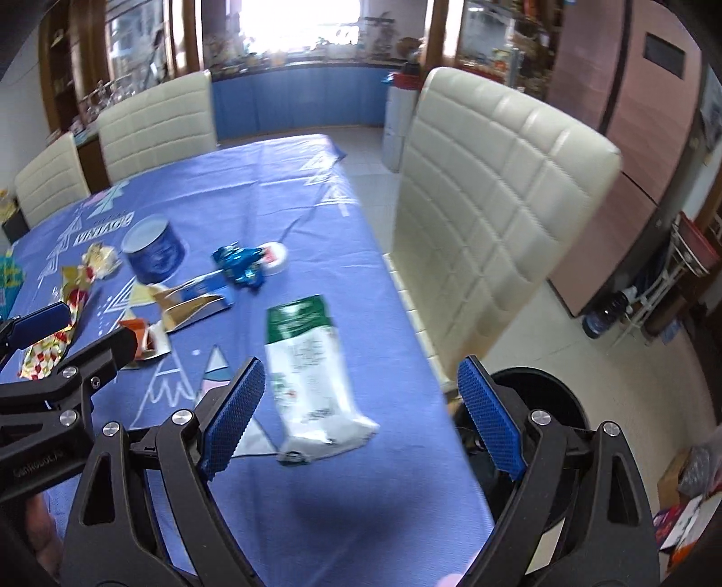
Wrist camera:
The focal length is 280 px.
Can you tell how far the spot at (391, 224) is from the camera? Answer in a sentence.
The depth at the spot at (391, 224) is 161.4 cm.
Hey, which is nearer the camera, the spot at (348, 316) or the spot at (295, 181)? Answer in a sentence.
Of the spot at (348, 316) and the spot at (295, 181), the shallower in depth is the spot at (348, 316).
What's the camera's distance to the spot at (355, 108)? Answer in a sentence.
The distance between the lens and the spot at (355, 108) is 259.8 cm.
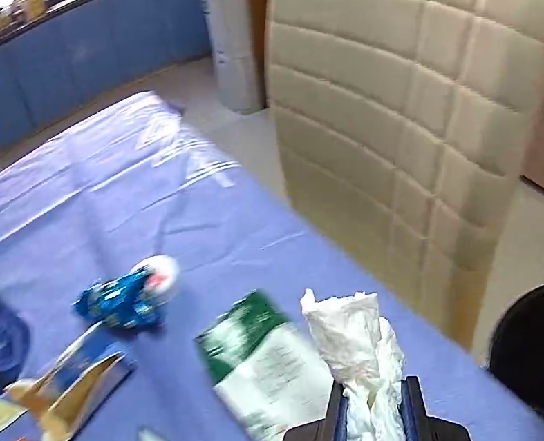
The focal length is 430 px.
Can you tell how far the spot at (254, 110) is from the camera? Answer in a sentence.
The depth at the spot at (254, 110) is 223.4 cm.
Hey, which is nearer the camera, the spot at (330, 91) or the spot at (417, 355)? Answer in a sentence.
Of the spot at (330, 91) and the spot at (417, 355), the shallower in depth is the spot at (417, 355).
What's the camera's distance to the spot at (518, 243)? Answer in a sentence.
The distance between the lens and the spot at (518, 243) is 124.3 cm.
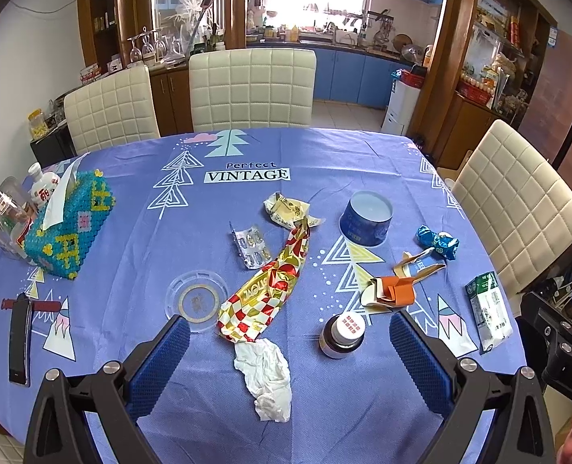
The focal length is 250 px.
Can you tell how far the spot at (120, 92) is from the camera? Answer in a sentence.
The depth at the spot at (120, 92) is 61.3 cm.
Hey, which is nearer the camera, the spot at (321, 163) or the spot at (91, 318)? Answer in a sentence.
Of the spot at (321, 163) and the spot at (91, 318), the shallower in depth is the spot at (91, 318).
What's the camera's distance to the spot at (326, 409)? Answer in a sentence.
The distance between the lens and the spot at (326, 409) is 22.0 cm.
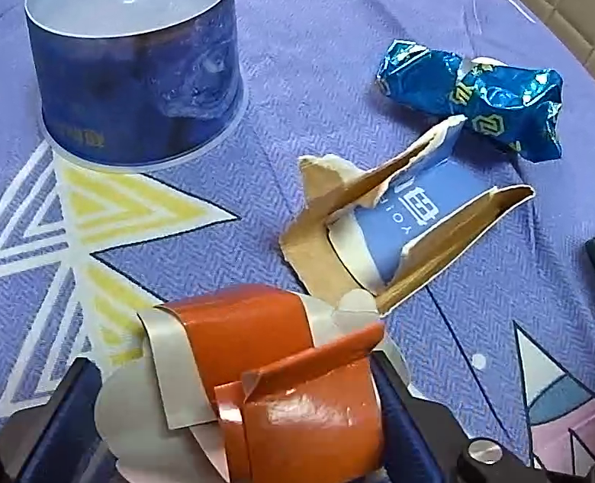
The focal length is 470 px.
Can you tell how far the spot at (479, 452) is from the camera? Answer in a sentence.
The depth at the spot at (479, 452) is 7.8 cm.
Hey, which is nearer the camera, the spot at (69, 444) or the spot at (458, 31)? Answer in a sentence.
Of the spot at (69, 444) and the spot at (458, 31), the shallower in depth is the spot at (69, 444).
What's the camera's distance to the spot at (176, 204)? Answer in a sentence.
The distance between the lens and the spot at (176, 204) is 15.0 cm.
